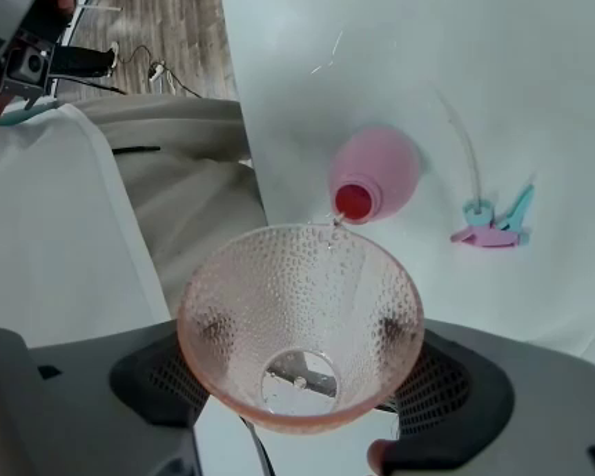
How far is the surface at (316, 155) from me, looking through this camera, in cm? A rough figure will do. It's about 26 centimeters away.
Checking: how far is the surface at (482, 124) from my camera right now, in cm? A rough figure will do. Roughly 15 centimeters.
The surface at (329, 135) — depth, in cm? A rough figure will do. About 24 centimeters from the camera.
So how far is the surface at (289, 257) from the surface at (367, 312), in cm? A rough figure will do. Around 4 centimeters, point to point.
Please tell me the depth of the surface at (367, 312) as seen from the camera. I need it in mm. 82 millimeters, roughly.
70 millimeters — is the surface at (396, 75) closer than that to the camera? no
